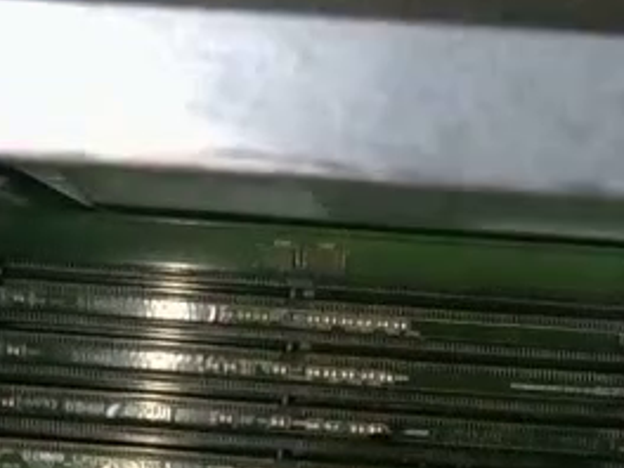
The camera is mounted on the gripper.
How far away from the viewer does the spot at (112, 412) sit? In cm, please.
19 centimeters
How far off is the spot at (235, 256) from the spot at (112, 412)? In cm, please.
4 centimeters
Camera distance of the spot at (199, 384)? In cm, please.
19 centimeters
Distance of the spot at (239, 445) from camera < 40 centimeters?
Yes
The spot at (239, 445) and the spot at (615, 336): distance? In cm, please.
8 centimeters
